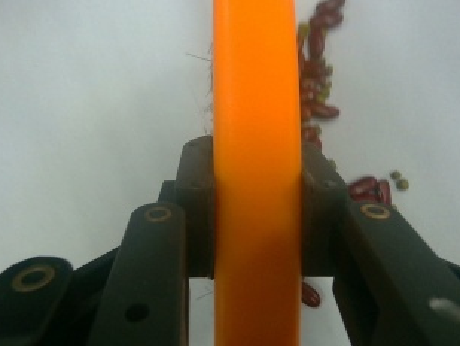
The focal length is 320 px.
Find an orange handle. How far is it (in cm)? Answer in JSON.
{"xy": [256, 111], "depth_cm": 7.6}
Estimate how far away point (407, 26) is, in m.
0.158
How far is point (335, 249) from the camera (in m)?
0.076
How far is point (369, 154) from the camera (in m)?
0.154
